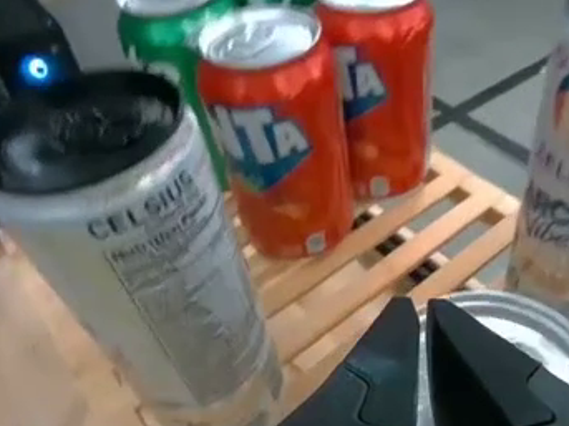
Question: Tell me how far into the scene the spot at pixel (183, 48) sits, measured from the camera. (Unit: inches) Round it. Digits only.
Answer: 11

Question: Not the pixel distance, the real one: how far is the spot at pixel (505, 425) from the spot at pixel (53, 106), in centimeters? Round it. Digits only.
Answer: 15

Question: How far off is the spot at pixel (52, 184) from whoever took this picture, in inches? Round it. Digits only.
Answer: 5

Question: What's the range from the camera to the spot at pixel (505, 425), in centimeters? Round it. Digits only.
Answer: 6

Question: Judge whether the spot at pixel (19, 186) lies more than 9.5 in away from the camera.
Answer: no

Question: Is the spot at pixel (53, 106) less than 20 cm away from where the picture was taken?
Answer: yes

